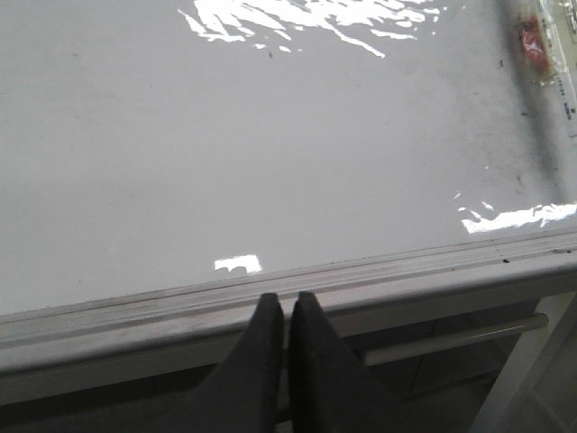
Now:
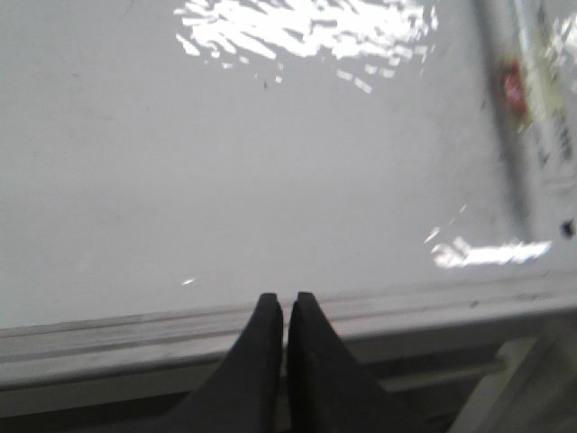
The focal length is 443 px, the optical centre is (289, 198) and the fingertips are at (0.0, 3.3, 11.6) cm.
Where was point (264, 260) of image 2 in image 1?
[283, 230]
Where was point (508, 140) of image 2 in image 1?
[530, 95]
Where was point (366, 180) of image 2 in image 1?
[382, 147]
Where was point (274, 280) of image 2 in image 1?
[295, 251]
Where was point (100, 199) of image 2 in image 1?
[113, 179]
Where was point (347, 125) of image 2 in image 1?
[359, 93]
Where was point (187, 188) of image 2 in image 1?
[200, 165]
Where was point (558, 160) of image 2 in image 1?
out of view
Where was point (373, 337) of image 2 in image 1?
[403, 299]
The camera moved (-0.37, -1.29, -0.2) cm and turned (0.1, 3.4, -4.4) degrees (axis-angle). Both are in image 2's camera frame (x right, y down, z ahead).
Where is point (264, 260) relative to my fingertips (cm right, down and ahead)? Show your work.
Same point in image 1: (283, 230)
Lens distortion: small
Corrected for the turn = (283, 230) rotated by (-0.1, -3.4, 4.4) degrees = (254, 229)
Parallax in y = 229 - 260 = -31 px
Pixels from centre = 229 - 198 = 31 px
Depth = (focal length * move down - pixels from centre * move ahead) / parallax = (443 * (-1.29) - 31 * (-0.2)) / (-31) = (-571.47 - (-6.2)) / (-31) = -565.27 / (-31) = 18.2 cm
Right of the camera = (x - centre x) * depth / focal length = (264 - 289) * 18.2 / 443 = -1.0 cm
Down from the camera = (y - centre y) * depth / focal length = (260 - 198) * 18.2 / 443 = 2.5 cm
From the fingertips = (right, down, depth) - fingertips = (-1.0, 2.5, 18.2) - (0.0, 3.3, 11.6) = (-1.0, -0.8, 6.6) cm
Between the fingers? no
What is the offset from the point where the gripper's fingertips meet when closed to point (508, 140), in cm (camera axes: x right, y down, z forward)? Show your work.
Same point in image 1: (530, 95)
Lens distortion: small
Corrected for the turn = (530, 95) rotated by (-0.1, -3.4, 4.4) degrees = (504, 116)
Parallax in y = 116 - 140 = -24 px
Pixels from centre = 116 - 198 = -82 px
Depth = (focal length * move down - pixels from centre * move ahead) / parallax = (443 * (-1.29) - (-82) * (-0.2)) / (-24) = (-571.47 - 16.4) / (-24) = -587.87 / (-24) = 24.5 cm
Right of the camera = (x - centre x) * depth / focal length = (508 - 289) * 24.5 / 443 = 12.1 cm
Down from the camera = (y - centre y) * depth / focal length = (140 - 198) * 24.5 / 443 = -3.2 cm
From the fingertips = (right, down, depth) - fingertips = (12.1, -3.2, 24.5) - (0.0, 3.3, 11.6) = (12.1, -6.5, 12.9) cm
Between the fingers? no
